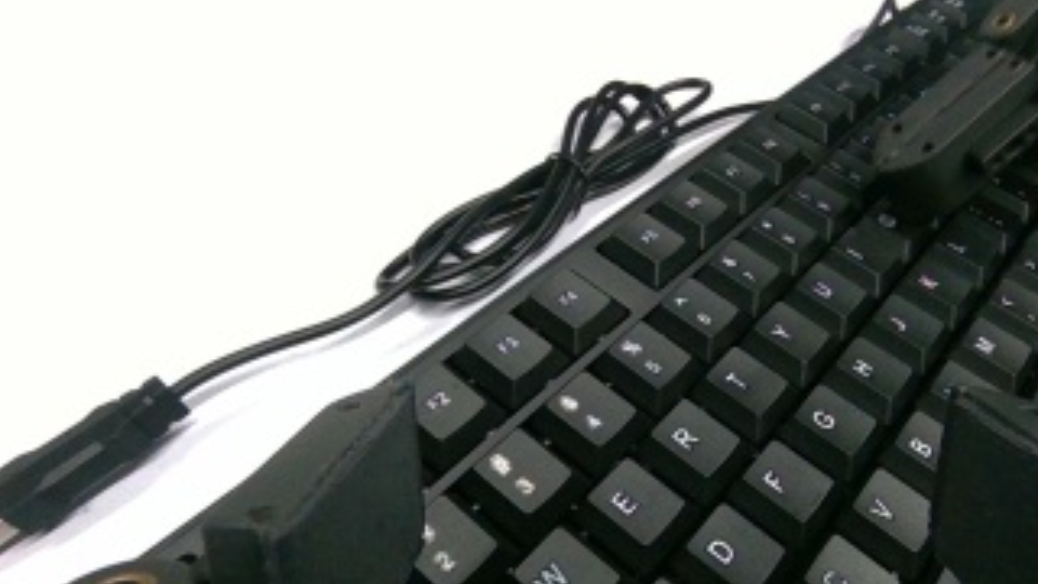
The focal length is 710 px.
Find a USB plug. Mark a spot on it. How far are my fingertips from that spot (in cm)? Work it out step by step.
Where the fingertips would meet: at (676, 426), depth ≈ 11.4 cm
USB plug: at (60, 472), depth ≈ 13.1 cm
Ahead = object depth − fingertip depth = 13.1 − 11.4 = 1.7 cm
Right of the fingertips ≈ -11.4 cm
Down from the fingertips ≈ 1.0 cm
Straight-line distance = √(ahead² + right² + down²) = √(1.7² + (-11.4)² + 1.0²) = 11.6 cm
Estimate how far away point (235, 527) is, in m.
0.062
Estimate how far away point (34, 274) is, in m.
0.171
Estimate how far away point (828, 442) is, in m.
0.142
